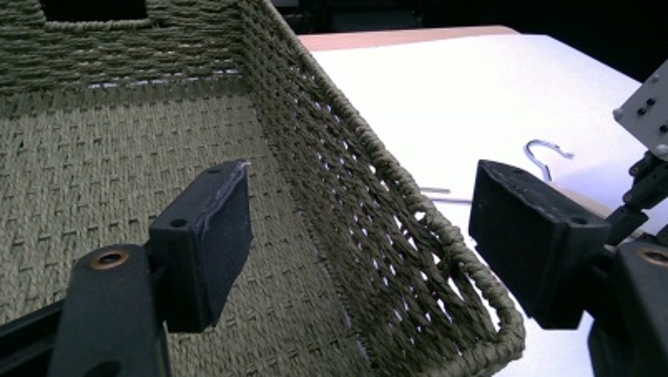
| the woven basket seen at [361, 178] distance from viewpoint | 18.1 centimeters |
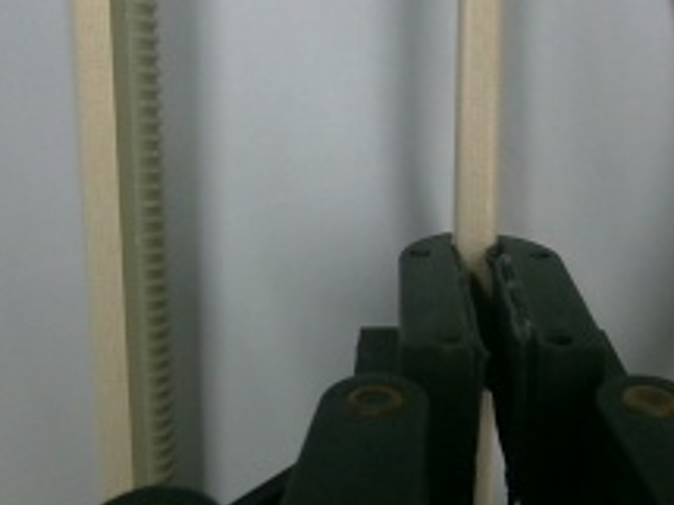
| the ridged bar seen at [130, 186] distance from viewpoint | 9.8 centimeters |
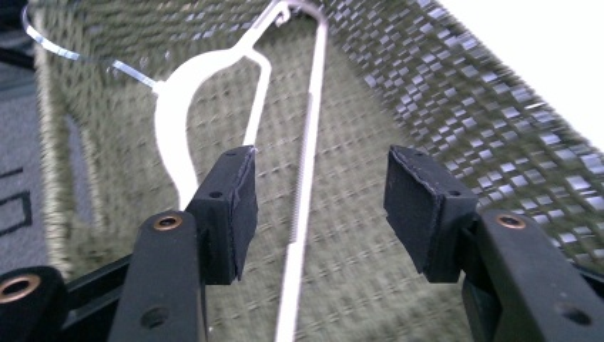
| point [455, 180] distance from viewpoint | 8.5 centimeters |
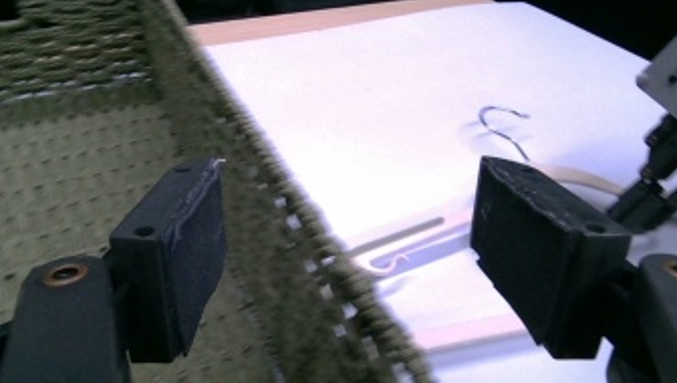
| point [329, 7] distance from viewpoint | 105.0 centimeters |
